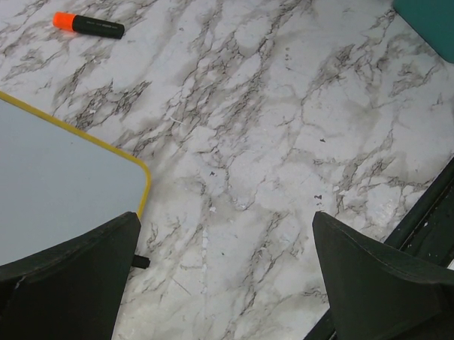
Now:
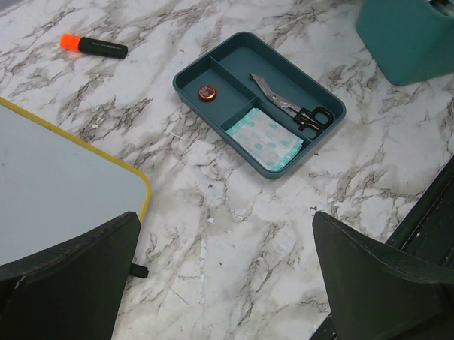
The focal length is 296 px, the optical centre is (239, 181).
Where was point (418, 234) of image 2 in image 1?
[425, 224]
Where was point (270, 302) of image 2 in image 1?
[272, 292]
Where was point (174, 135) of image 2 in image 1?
[174, 120]
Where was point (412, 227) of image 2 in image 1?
[419, 216]
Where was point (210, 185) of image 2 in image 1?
[212, 173]
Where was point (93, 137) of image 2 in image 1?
[91, 123]
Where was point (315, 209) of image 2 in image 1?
[320, 198]
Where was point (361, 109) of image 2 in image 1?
[370, 92]
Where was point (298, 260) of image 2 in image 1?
[301, 250]
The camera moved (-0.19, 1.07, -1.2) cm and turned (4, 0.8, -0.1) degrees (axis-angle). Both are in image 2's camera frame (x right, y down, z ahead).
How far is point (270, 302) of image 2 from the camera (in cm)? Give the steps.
In image 1: (272, 292)
Lens distortion: small
With the camera's turn undone = (272, 292) rotated by (-4, -0.8, 0.1) degrees = (269, 316)
Shift in y = 316 − 302 = 14 px
Pixels from centre = 316 − 181 = 135 px
Depth = (focal length × move down − pixels from centre × move ahead) / shift = (296 × 1.07 − 135 × (-1.2)) / 14 = (316.72 − (-162)) / 14 = 478.72 / 14 = 34.2 cm
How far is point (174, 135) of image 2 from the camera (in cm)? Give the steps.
In image 1: (174, 120)
Lens distortion: small
With the camera's turn undone = (174, 120) rotated by (-4, -0.8, 0.1) degrees = (171, 141)
Shift in y = 141 − 135 = 6 px, too small to triangulate
Depth ≈ 42.0 cm
